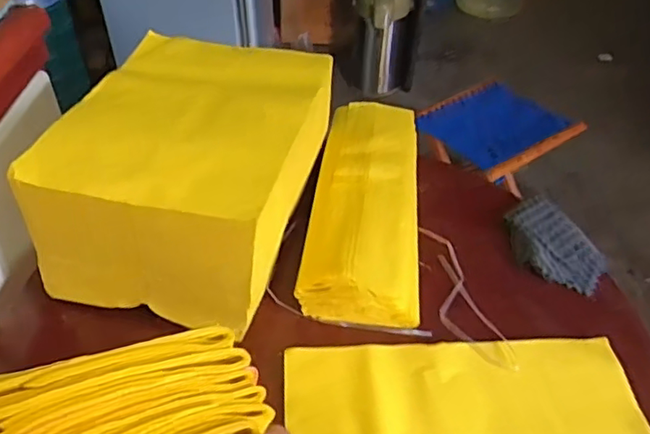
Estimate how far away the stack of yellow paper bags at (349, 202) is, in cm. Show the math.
Endpoints: (357, 102), (356, 323)
Real size ≈ 29.6 cm
Apparent size = √((357 - 356)² + (323 - 102)²) = 221 px
Focal length ≈ 570 px
Distance from the camera = focal length · real size / apparent size = 570 · 29.6 / 221 = 76.3 cm
